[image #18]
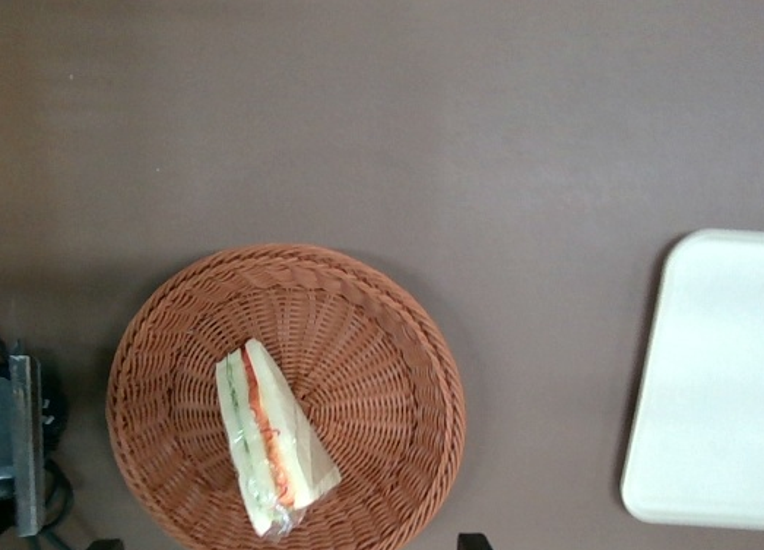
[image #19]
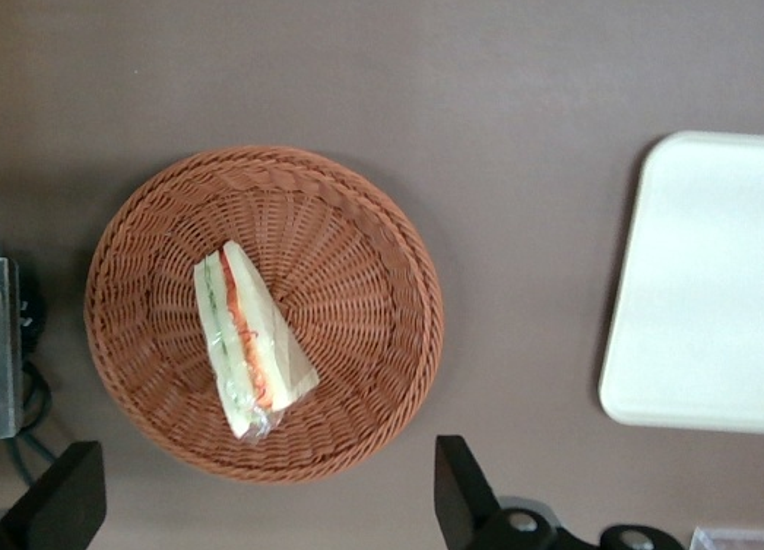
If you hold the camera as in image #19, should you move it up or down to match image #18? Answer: up
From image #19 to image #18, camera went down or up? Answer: up
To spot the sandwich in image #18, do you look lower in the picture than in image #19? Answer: yes
